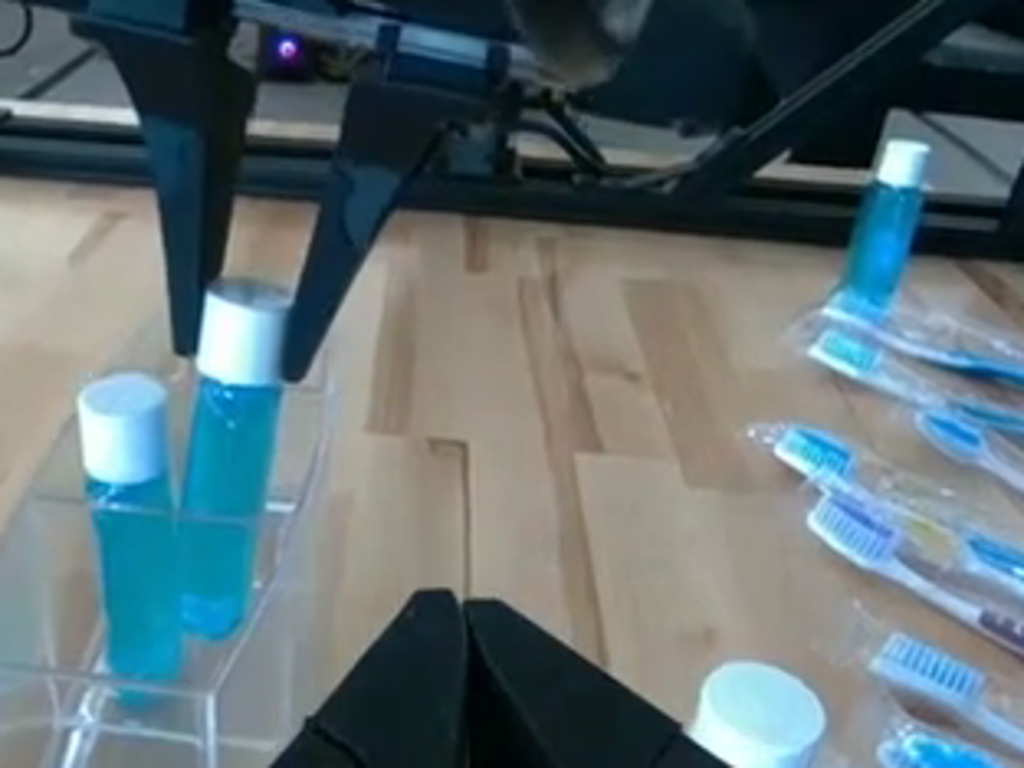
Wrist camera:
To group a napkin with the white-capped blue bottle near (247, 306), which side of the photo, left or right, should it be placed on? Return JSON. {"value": "left"}
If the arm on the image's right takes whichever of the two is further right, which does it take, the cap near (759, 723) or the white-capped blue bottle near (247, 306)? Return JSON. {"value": "the cap"}
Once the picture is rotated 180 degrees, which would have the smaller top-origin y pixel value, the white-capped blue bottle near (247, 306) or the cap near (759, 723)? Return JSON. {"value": "the cap"}
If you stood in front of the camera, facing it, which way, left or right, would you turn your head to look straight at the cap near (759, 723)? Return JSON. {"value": "left"}
